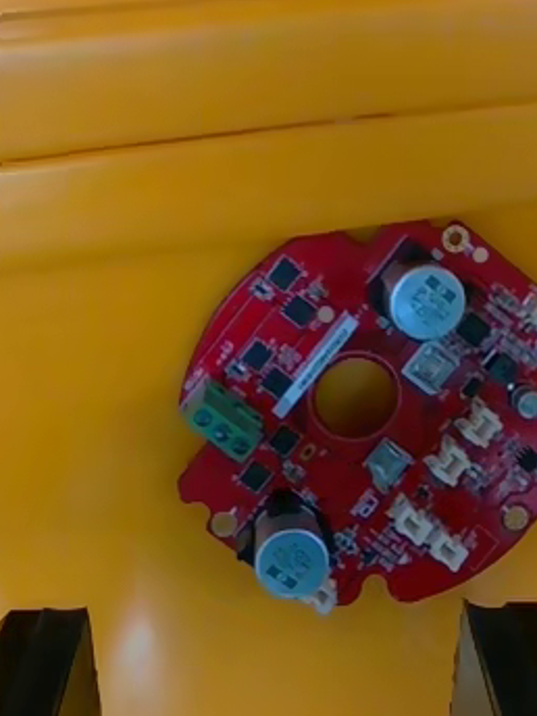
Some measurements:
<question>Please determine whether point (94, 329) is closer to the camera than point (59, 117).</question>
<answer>no</answer>
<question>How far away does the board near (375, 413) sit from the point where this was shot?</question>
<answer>approx. 196 mm</answer>
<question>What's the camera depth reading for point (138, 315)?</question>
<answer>approx. 182 mm</answer>
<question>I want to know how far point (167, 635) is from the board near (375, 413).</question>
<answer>approx. 77 mm</answer>
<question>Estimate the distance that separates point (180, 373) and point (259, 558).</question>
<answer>approx. 44 mm</answer>
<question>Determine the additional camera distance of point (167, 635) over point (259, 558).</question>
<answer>approx. 34 mm</answer>
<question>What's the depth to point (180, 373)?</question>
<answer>approx. 189 mm</answer>
